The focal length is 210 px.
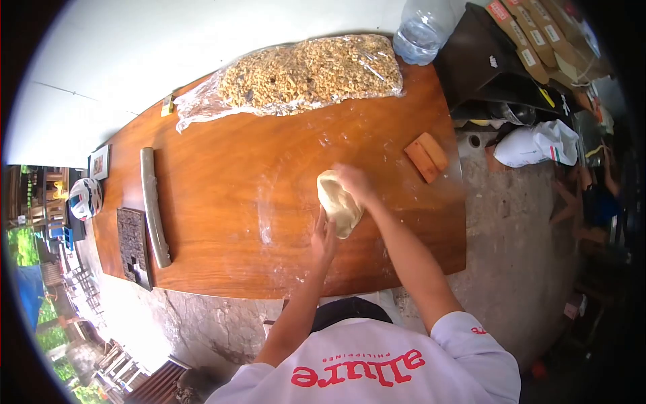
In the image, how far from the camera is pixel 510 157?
109.8 centimetres

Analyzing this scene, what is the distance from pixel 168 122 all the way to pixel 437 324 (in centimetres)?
107.2

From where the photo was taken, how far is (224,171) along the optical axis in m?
0.664

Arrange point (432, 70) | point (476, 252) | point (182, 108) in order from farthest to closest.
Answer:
point (476, 252), point (182, 108), point (432, 70)

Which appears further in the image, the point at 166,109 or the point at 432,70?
the point at 166,109

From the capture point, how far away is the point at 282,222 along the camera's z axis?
64.4cm

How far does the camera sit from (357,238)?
2.058 feet

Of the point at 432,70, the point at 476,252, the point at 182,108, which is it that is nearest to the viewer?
the point at 432,70

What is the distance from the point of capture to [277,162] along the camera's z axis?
63.2cm

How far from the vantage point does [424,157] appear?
0.581m

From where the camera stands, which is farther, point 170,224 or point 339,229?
point 170,224

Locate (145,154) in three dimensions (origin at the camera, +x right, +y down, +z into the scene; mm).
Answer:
(-770, -202, 639)

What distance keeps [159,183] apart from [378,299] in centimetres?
97.7

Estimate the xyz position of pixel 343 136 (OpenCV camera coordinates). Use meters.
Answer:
(0.064, -0.196, 0.616)

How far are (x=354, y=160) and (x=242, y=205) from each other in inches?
15.42

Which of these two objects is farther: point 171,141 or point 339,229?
point 171,141

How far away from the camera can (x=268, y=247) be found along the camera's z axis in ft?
2.153

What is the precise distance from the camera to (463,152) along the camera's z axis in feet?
3.867

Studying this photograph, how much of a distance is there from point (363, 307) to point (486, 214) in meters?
1.489

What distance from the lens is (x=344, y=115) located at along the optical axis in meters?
0.615

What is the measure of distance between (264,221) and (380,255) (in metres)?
0.387

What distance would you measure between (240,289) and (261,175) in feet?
1.410

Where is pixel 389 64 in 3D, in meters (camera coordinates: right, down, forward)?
(0.223, -0.453, 0.554)
